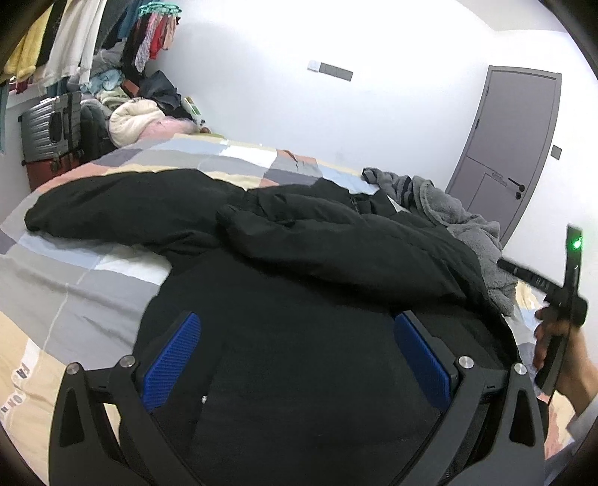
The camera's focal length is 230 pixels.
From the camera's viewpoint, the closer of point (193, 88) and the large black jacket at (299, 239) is the large black jacket at (299, 239).
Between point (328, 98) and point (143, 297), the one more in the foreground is point (143, 297).
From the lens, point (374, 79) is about 1252 millimeters away.
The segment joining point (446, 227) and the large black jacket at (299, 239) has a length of 533 millimeters.
